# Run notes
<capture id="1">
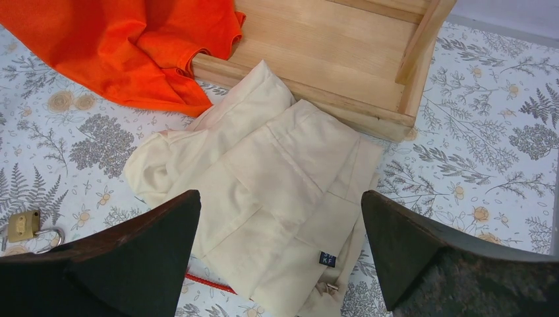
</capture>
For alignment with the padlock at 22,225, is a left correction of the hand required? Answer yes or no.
yes
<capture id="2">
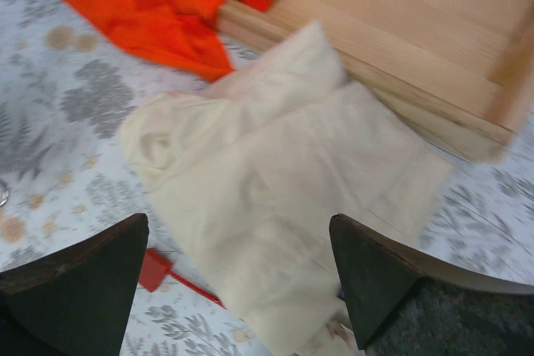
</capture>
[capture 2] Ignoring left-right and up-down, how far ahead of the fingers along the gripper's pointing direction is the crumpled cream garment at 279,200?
7.9 cm
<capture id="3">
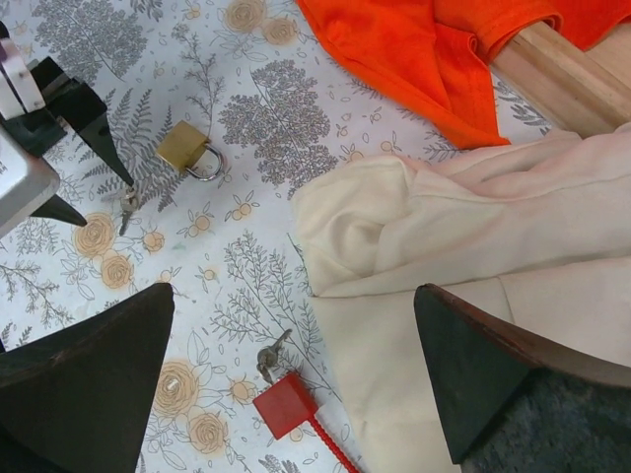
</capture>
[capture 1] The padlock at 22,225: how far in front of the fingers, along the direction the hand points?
9.2 cm
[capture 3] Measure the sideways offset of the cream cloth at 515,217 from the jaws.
right 11.4 cm
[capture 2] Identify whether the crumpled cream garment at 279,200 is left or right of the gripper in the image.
right
